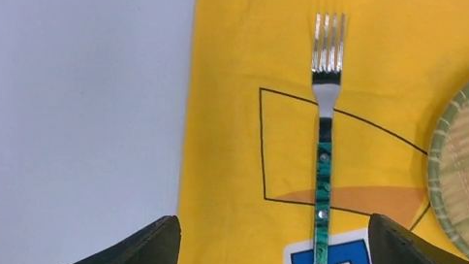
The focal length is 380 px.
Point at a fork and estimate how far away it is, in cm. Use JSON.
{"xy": [327, 66], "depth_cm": 30.7}
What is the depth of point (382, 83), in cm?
30.6
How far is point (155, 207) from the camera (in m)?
0.324
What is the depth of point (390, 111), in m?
0.307
